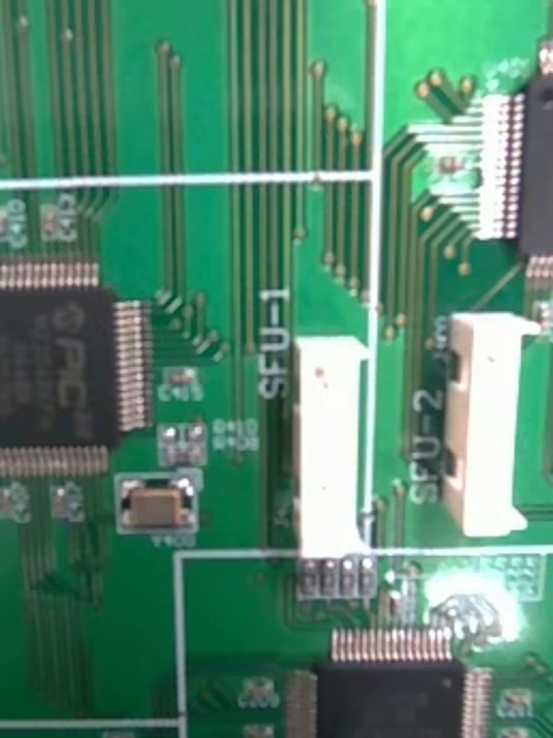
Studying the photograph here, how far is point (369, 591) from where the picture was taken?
0.179 ft

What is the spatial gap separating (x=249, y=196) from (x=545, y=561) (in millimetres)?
30

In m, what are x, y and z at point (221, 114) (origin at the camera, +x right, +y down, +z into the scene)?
(-0.003, -0.014, 0.049)

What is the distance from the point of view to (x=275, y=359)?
0.051 m

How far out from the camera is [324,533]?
1.98 inches

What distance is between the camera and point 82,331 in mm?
50

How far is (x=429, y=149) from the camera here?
50mm

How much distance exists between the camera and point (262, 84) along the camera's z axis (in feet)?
0.159

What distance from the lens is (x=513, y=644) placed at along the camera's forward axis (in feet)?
0.184

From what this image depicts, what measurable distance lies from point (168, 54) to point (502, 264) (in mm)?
23

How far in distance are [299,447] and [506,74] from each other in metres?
0.024

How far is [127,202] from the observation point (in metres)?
0.049

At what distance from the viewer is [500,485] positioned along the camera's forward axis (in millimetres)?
51

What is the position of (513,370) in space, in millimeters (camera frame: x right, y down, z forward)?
(14, 0, 50)

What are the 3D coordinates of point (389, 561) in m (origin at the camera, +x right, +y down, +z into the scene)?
(0.007, 0.012, 0.054)

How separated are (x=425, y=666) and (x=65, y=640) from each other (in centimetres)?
2.4
